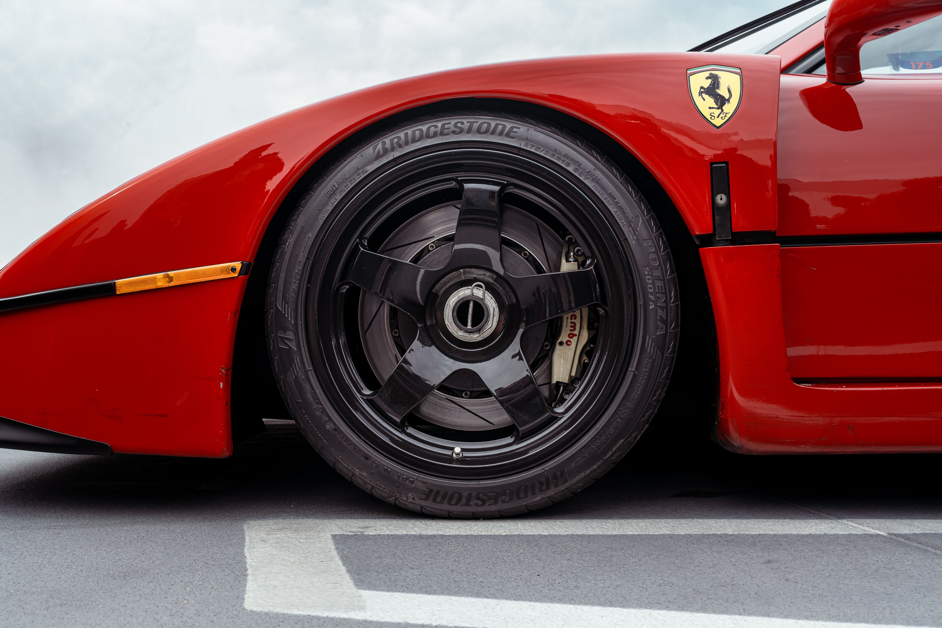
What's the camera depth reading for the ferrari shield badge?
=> 1.26 metres.
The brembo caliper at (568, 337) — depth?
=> 1.34 metres.
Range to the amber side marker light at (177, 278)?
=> 1.26 metres.
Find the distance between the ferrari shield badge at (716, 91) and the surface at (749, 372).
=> 0.43 metres.
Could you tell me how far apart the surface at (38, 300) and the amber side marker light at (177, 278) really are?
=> 0.22 metres.
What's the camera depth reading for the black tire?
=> 1.31 metres.
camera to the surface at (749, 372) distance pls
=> 1.24 metres.
